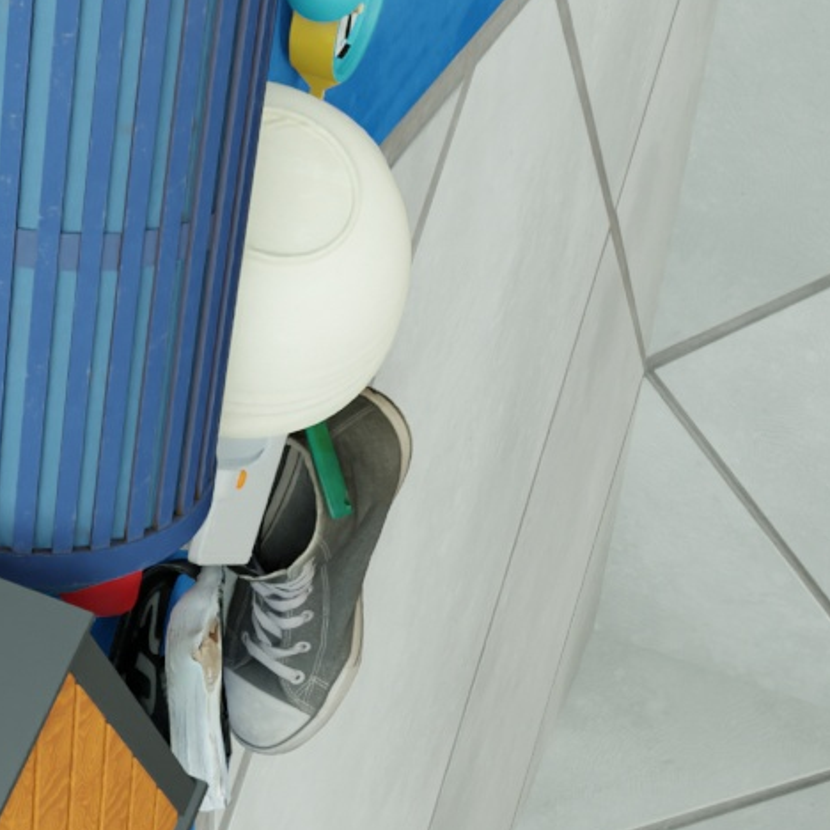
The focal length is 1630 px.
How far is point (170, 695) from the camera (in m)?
0.765
